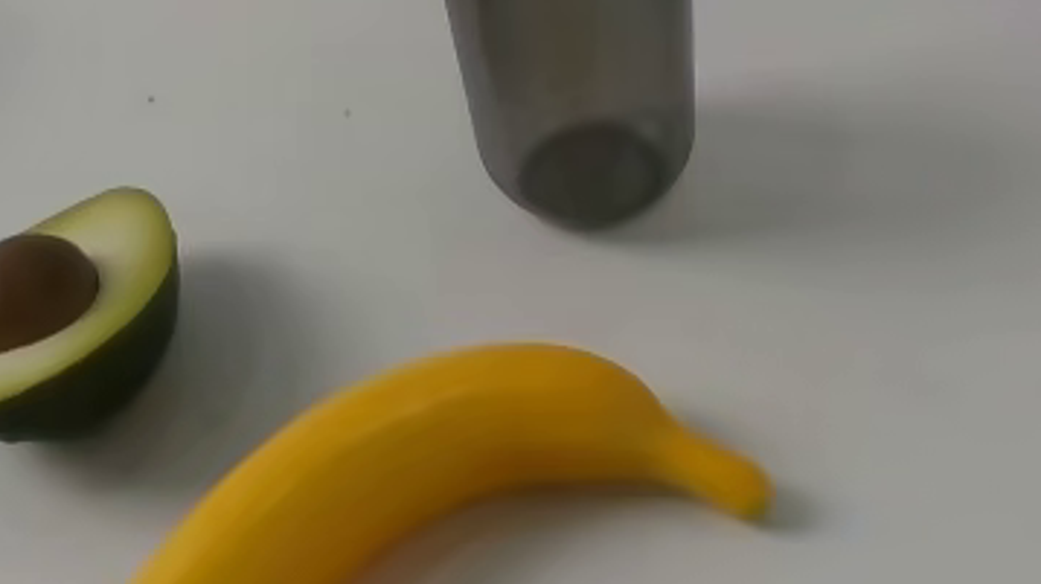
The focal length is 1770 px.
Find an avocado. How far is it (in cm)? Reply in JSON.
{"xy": [53, 326], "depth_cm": 43.1}
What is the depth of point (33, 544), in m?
0.433
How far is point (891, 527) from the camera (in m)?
0.430
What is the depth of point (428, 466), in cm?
41.4
